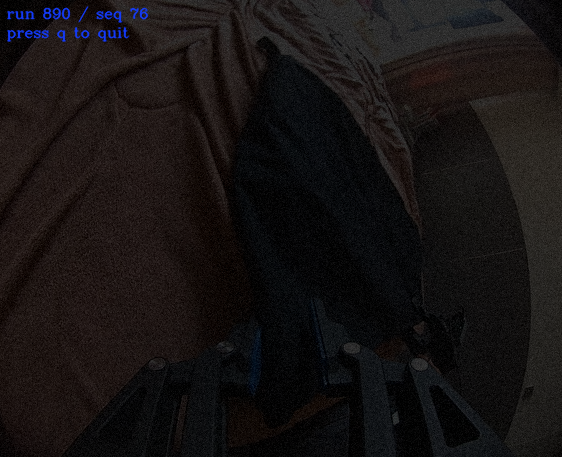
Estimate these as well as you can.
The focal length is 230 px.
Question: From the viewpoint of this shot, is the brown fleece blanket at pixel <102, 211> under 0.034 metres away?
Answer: No.

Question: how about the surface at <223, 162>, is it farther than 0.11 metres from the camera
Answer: Yes.

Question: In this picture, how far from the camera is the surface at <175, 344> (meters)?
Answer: 0.10

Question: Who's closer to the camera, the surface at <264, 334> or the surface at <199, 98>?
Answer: surface at <264, 334>

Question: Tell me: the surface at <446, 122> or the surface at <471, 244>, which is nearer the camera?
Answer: surface at <471, 244>

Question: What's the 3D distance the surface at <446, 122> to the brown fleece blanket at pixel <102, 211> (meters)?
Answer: 2.18

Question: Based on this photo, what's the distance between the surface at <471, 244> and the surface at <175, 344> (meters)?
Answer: 1.65

